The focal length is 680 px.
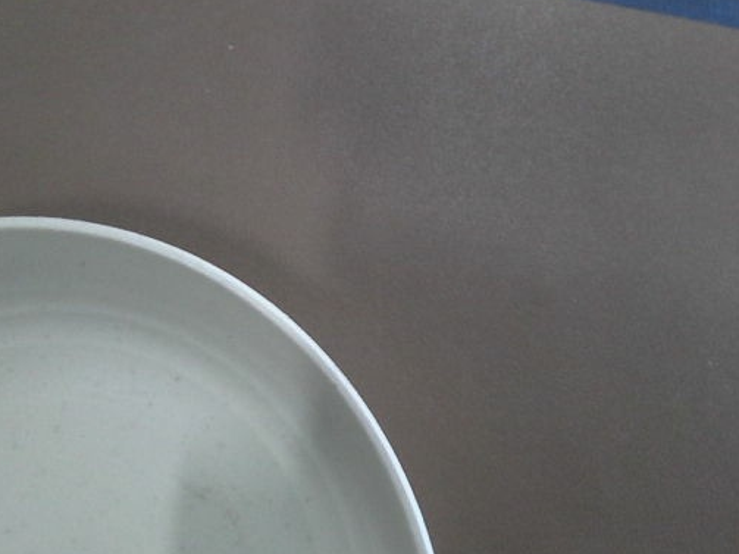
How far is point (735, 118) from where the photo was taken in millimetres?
185

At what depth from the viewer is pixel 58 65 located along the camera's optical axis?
201 mm

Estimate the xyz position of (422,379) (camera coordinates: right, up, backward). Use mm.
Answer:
(14, -27, -179)

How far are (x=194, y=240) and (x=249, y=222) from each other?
0.016 metres

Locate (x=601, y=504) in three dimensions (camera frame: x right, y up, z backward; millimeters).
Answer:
(59, -58, -170)

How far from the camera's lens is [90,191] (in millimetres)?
194

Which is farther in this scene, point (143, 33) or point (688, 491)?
point (143, 33)

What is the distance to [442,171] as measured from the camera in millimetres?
188

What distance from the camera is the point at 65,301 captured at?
0.574 feet

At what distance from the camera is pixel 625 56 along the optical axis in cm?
19.0

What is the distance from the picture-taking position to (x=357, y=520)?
6.39 inches

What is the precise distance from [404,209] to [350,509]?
80 millimetres

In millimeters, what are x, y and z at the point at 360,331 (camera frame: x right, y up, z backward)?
(-2, -15, -182)

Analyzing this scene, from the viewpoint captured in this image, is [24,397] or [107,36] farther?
[107,36]

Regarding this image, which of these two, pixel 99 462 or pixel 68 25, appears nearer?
pixel 99 462

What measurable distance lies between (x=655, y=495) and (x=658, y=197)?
78 millimetres

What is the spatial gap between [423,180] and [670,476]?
100mm

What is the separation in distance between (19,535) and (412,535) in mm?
103

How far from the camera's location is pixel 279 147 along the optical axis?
0.192 m

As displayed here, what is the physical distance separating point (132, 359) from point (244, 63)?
0.292 ft

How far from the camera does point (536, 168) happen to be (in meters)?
0.186
